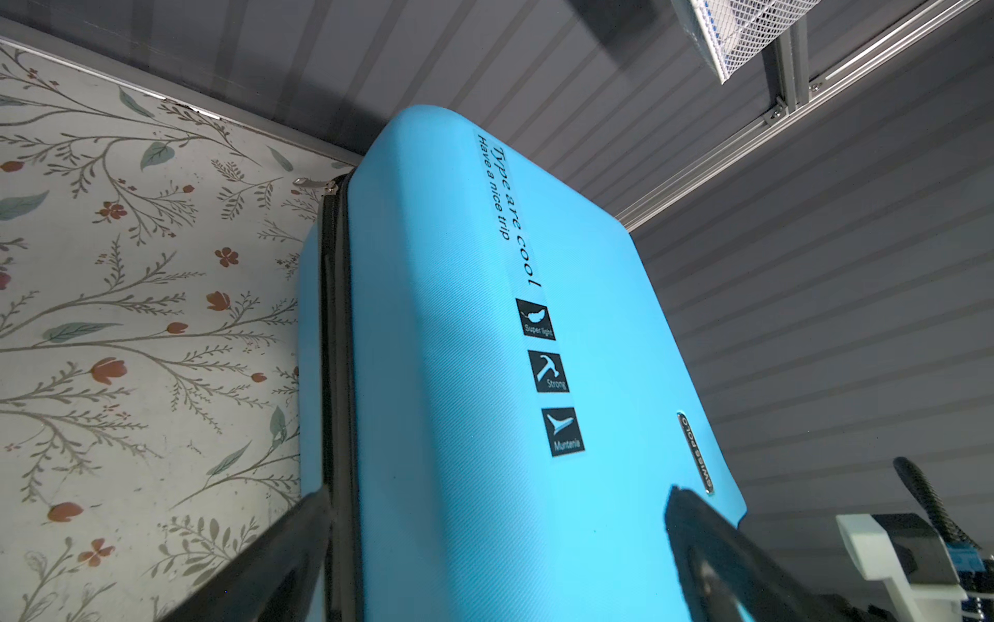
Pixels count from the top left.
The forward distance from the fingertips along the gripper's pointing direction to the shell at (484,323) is 8cm.
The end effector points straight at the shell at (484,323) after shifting 0cm to the left and 1cm up.
